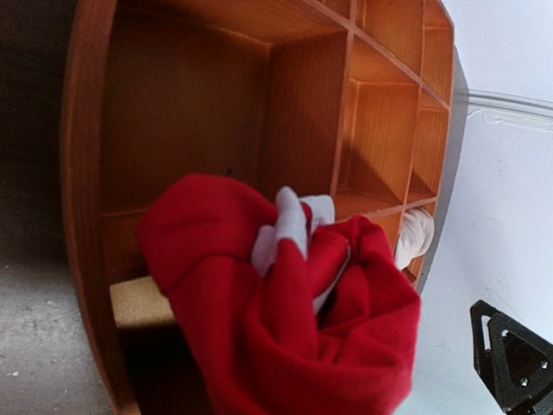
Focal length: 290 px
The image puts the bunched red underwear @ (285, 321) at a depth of 6.4 centimeters.
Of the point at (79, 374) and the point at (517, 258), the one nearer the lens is the point at (79, 374).
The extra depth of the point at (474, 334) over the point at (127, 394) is 15.8 centimeters.
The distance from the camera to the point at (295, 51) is 11.8 centimeters.
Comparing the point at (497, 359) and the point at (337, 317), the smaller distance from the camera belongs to the point at (337, 317).
